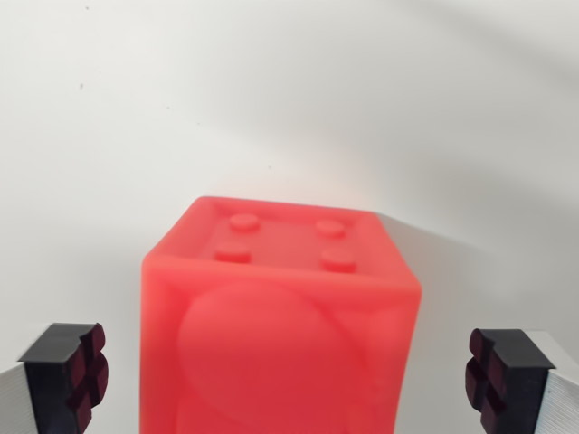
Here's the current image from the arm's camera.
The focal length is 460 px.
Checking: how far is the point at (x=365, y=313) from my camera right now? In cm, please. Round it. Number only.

9

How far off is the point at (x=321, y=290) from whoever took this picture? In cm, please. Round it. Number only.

9

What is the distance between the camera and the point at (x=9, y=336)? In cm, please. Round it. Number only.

15

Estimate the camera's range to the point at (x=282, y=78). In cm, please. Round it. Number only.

13

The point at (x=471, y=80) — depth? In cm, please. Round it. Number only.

13

